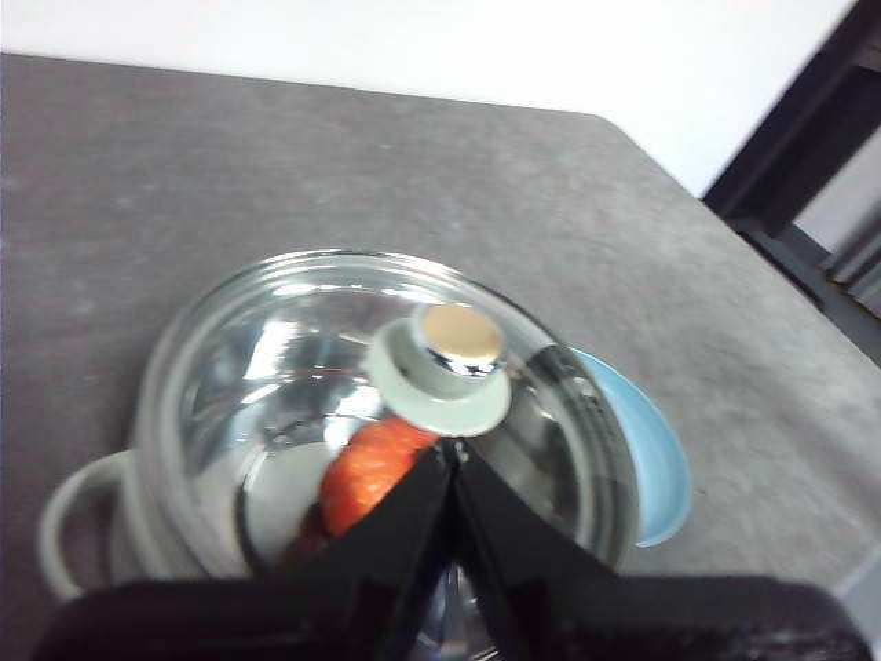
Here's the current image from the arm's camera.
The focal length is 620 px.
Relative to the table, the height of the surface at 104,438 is 0.000 m.
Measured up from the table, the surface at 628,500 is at 0.138 m.
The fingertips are 0.270 m off the table.
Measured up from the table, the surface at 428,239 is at 0.000 m.
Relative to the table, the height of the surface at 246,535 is 0.034 m.
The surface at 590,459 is 0.129 m above the table.
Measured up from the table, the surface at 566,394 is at 0.134 m.
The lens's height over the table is 0.372 m.
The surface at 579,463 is 0.124 m above the table.
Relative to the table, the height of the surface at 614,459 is 0.138 m.
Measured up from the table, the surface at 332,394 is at 0.058 m.
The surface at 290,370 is 0.075 m above the table.
